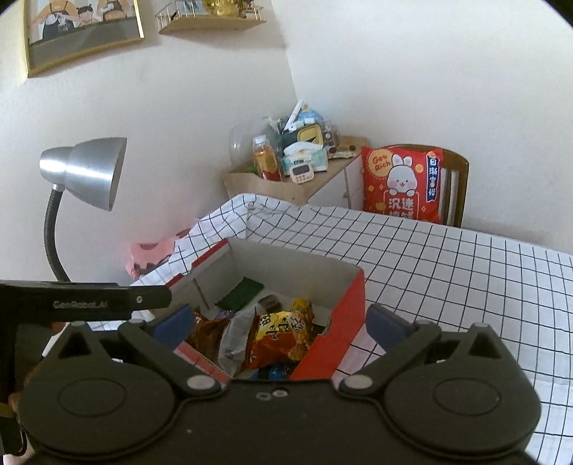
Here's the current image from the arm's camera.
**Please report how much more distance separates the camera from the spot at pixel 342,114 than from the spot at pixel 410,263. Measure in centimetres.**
Around 64.8 cm

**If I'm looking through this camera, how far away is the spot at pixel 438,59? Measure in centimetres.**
Around 71.7 cm

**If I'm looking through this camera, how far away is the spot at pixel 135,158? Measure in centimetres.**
Around 67.1 cm

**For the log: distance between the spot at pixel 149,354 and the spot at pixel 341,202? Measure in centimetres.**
Around 95.8 cm

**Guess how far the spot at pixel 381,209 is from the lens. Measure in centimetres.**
Around 106.6 cm

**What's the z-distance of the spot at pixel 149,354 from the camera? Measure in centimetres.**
Around 6.5 cm

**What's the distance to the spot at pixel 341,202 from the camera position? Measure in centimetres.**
Around 96.7 cm

